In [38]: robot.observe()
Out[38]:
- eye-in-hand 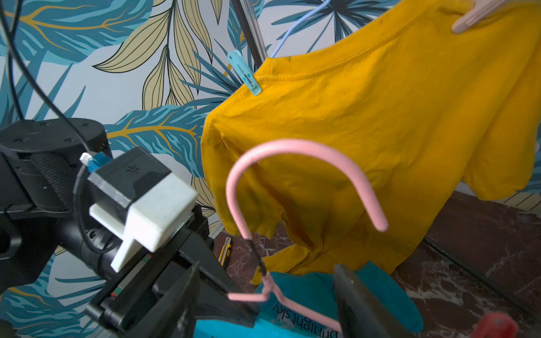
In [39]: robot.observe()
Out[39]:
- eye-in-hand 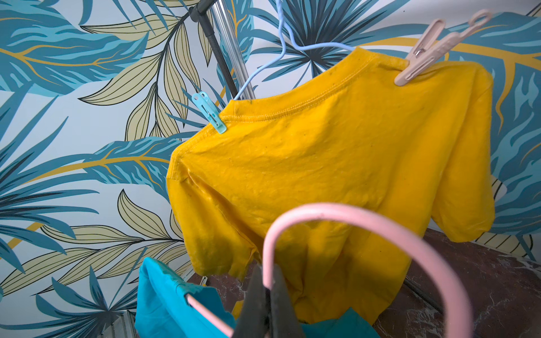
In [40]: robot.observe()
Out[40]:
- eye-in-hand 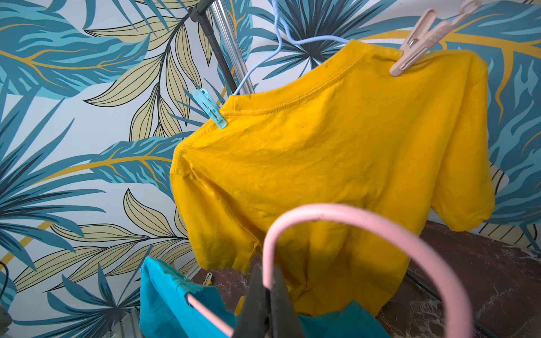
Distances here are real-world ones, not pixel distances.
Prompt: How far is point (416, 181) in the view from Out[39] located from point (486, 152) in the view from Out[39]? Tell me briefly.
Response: It's about 3 in.

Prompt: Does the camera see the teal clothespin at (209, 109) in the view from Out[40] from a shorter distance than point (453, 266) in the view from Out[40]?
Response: yes

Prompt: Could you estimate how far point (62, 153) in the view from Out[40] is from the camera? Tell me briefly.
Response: About 18 in from the camera.

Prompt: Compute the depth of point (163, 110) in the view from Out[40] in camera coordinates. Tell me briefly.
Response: I'd say 23 in.

